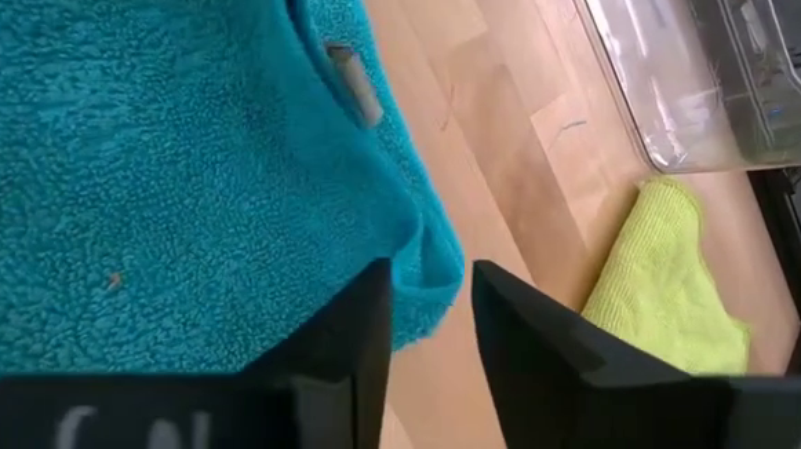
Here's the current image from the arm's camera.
- If the teal towel at pixel <182, 194> were shoved to the right across the picture, would it head toward the middle or the edge?
- the middle
- Dragging the lime green microfiber towel at pixel <654, 305> to the left in the image: toward the centre or away from the centre?
- toward the centre
